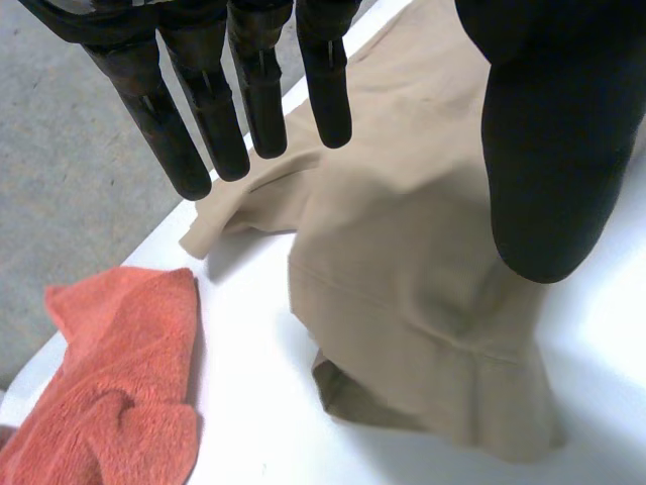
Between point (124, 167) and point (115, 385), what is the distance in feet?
1.645

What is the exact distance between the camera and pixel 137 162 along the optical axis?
2.149ft

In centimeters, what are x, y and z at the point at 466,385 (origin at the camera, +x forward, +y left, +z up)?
(16.8, -6.1, -5.9)

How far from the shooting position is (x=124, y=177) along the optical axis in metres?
0.651

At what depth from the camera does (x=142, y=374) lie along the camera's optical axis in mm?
252

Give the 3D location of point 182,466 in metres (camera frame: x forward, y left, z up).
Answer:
(0.225, 0.081, -0.126)

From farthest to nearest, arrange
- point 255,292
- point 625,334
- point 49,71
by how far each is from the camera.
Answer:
point 49,71, point 255,292, point 625,334

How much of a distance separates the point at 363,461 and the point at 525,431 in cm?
6.9

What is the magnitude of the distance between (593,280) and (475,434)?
0.082 meters

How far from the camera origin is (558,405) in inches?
5.75

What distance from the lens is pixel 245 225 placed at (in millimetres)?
400

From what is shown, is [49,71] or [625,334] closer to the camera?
[625,334]

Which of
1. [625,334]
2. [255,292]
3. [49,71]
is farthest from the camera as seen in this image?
[49,71]

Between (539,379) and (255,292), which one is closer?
(539,379)

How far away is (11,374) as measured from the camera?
629 millimetres

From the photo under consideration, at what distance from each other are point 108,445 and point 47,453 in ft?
0.116

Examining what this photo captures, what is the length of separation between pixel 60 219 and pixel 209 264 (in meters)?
0.363

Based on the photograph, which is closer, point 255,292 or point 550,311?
point 550,311

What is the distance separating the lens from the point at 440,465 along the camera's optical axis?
0.512 ft

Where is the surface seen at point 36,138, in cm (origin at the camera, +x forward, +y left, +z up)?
(58.1, 42.5, 15.8)

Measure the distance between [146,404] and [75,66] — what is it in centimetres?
56.7

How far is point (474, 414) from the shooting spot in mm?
160

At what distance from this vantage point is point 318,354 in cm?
23.3
